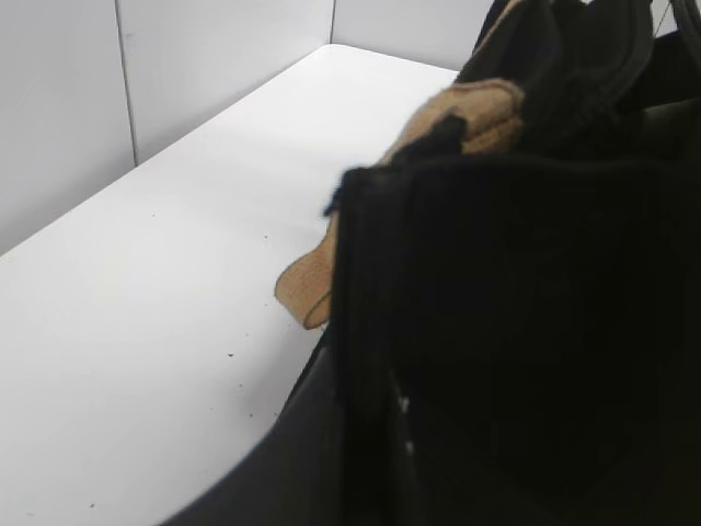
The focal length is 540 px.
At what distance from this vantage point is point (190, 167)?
0.612m

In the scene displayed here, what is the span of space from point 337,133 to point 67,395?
1.591 feet

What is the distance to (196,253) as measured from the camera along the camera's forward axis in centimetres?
49.3

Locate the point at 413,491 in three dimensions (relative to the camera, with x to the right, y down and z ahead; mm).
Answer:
(7, 30, 67)

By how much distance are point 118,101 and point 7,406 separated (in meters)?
0.348

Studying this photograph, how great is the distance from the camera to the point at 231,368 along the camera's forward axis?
0.398m

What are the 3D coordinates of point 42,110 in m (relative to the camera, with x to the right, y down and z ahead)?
(-0.282, -0.124, 0.491)

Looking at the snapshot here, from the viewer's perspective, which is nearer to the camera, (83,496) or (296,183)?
(83,496)

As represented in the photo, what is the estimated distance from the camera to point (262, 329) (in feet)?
1.419

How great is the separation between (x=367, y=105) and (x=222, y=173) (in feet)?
0.994

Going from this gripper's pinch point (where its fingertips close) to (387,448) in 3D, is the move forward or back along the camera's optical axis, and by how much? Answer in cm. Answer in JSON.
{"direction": "back", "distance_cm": 3.9}

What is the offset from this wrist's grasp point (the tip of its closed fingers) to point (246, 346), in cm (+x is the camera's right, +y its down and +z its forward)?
(-8.5, 4.4, 29.6)

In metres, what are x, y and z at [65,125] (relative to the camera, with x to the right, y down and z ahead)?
(-0.278, -0.118, 0.522)

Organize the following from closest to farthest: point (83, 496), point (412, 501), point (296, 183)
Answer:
point (412, 501)
point (83, 496)
point (296, 183)

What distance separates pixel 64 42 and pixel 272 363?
0.350 meters

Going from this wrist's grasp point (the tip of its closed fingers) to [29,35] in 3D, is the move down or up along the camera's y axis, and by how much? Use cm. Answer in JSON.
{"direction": "up", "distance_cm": 21.1}

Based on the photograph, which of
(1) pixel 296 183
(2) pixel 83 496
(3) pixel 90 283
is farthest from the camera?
(1) pixel 296 183

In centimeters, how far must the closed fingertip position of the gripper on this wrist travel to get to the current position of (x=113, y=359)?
32.2

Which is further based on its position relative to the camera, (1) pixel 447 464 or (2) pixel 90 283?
(2) pixel 90 283

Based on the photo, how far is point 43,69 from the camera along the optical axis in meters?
0.479

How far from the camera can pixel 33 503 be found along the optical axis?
303 mm

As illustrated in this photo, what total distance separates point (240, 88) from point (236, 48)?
0.060m

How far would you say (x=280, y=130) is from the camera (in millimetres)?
717

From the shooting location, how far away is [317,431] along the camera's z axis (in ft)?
0.272

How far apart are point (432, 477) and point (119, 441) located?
32.5 centimetres

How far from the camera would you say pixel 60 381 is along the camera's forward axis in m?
0.366

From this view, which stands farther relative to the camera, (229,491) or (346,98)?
(346,98)
